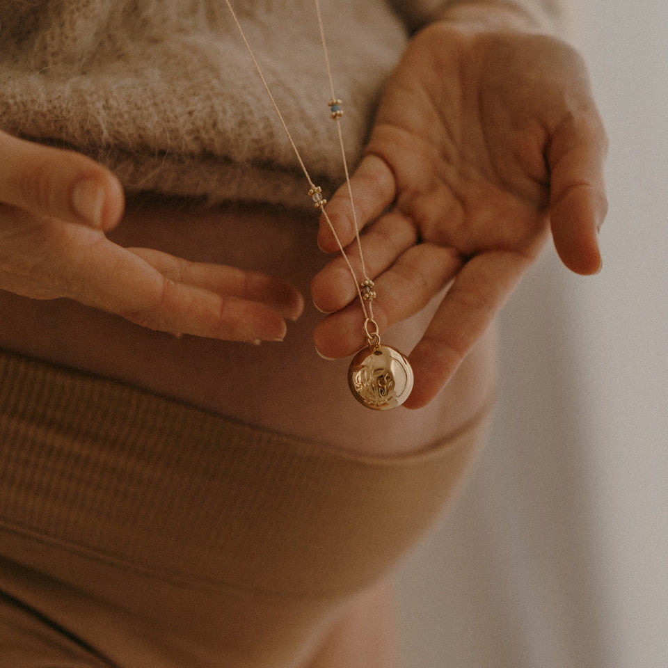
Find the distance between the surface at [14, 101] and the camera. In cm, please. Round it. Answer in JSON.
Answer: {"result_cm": 29}
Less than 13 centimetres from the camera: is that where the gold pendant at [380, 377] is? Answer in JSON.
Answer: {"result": false}
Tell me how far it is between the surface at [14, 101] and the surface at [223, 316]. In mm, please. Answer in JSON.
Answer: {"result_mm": 94}
